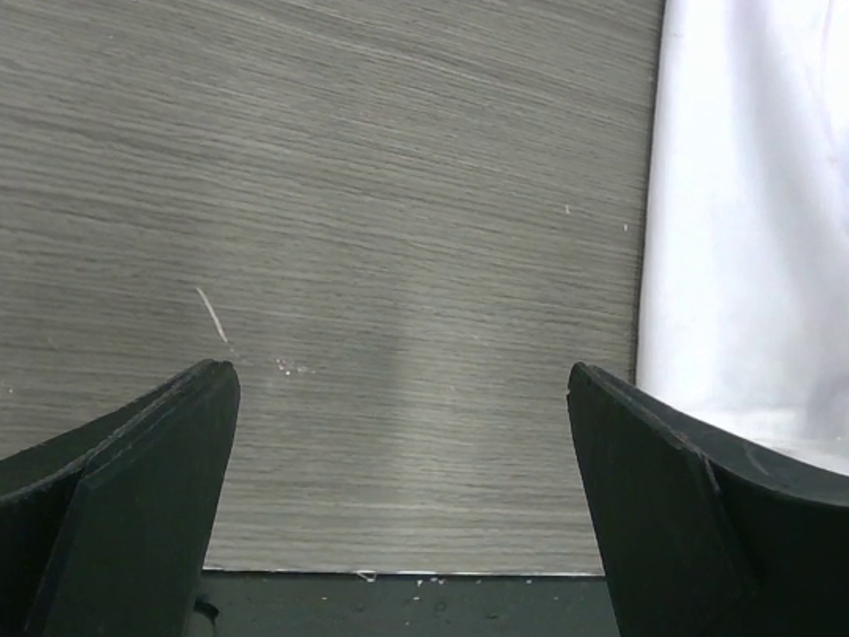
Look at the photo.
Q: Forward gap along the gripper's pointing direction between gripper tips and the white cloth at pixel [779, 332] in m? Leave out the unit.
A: 0.120
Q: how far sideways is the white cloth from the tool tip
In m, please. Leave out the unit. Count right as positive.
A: 0.203
